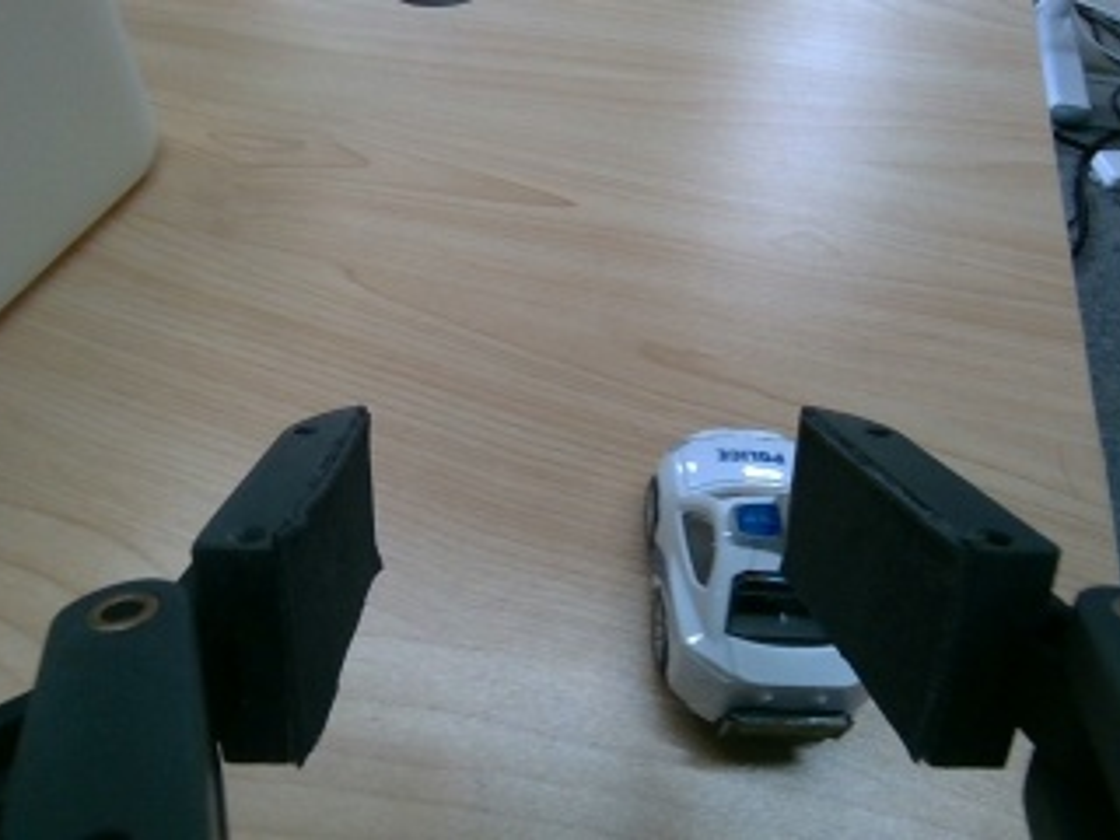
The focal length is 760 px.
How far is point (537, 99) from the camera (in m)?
0.279
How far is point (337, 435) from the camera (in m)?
0.091
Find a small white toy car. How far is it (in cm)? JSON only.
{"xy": [750, 666], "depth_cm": 13.0}
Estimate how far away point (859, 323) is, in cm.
21.3
